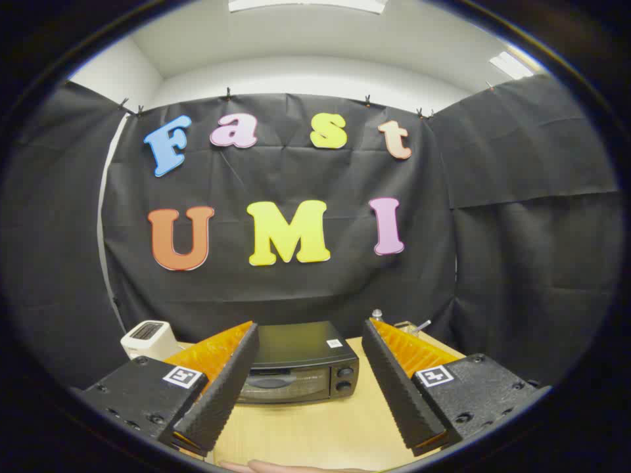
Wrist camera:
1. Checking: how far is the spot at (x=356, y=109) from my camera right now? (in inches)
43.9 in
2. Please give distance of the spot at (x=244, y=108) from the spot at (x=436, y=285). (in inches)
60.8 in
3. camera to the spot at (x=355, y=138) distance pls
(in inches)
42.3 in
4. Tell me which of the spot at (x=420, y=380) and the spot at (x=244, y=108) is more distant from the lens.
the spot at (x=244, y=108)
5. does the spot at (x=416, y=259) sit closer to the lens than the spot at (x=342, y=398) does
nope
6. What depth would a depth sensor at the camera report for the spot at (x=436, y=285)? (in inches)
39.3 in
